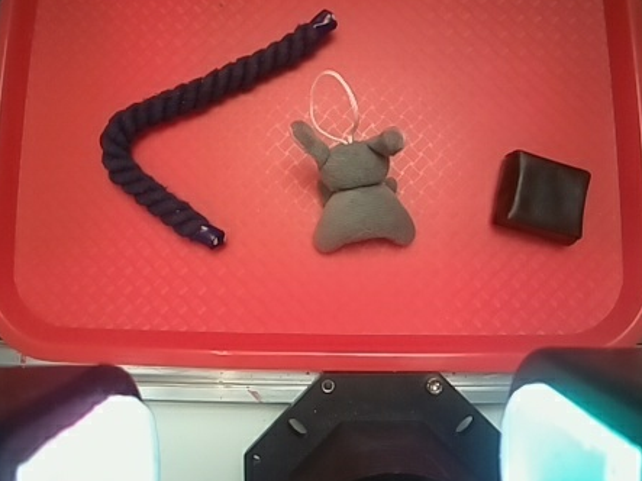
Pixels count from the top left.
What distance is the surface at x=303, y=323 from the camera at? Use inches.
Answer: Close to 11.4 inches.
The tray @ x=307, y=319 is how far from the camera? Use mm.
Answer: Looks like 289 millimetres.
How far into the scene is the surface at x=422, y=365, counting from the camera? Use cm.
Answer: It's roughly 27.6 centimetres from the lens.
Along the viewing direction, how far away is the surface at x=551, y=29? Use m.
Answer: Close to 0.300 metres.
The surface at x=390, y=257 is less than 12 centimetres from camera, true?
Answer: No.
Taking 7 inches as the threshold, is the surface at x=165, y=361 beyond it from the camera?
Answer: Yes.
